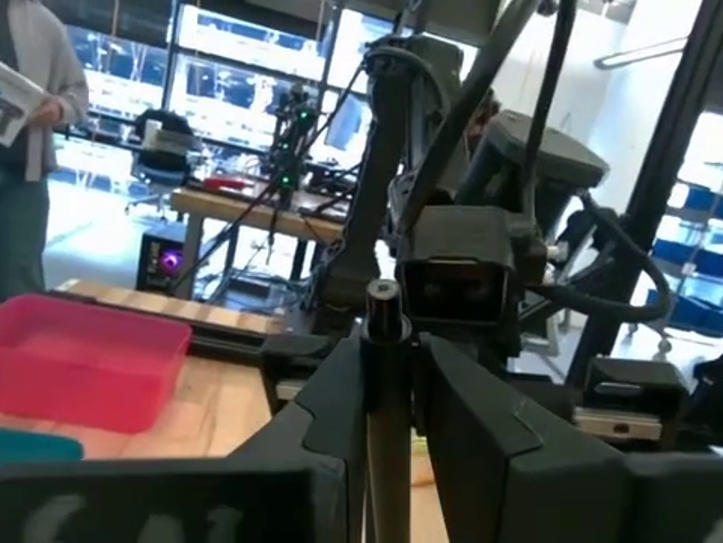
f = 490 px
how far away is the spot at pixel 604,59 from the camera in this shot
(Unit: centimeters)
It's 374.6 cm away.
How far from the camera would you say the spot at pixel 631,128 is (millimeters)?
The spot at pixel 631,128 sits about 3639 mm away.
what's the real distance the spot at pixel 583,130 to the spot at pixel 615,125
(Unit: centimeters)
About 22.2 cm, straight-line.
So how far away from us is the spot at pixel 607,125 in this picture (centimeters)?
Somewhere near 377.1 cm.
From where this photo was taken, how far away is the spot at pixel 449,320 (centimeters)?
About 22.1 cm.
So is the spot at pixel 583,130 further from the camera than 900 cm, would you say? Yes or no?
no
